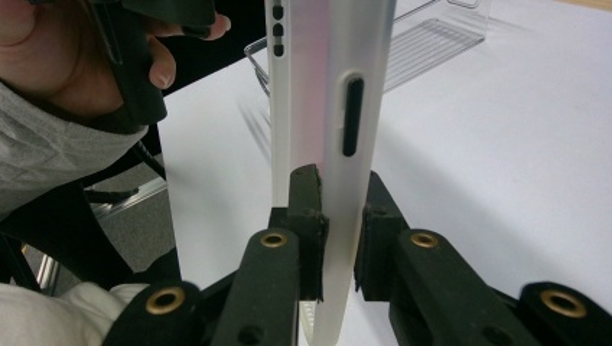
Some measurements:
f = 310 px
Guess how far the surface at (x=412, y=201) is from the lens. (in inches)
9.6
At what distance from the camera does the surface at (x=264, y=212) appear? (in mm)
279
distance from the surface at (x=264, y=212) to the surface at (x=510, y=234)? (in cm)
18.6
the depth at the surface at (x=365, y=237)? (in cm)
7.9
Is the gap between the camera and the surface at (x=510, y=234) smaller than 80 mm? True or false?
false
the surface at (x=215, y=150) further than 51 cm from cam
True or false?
false
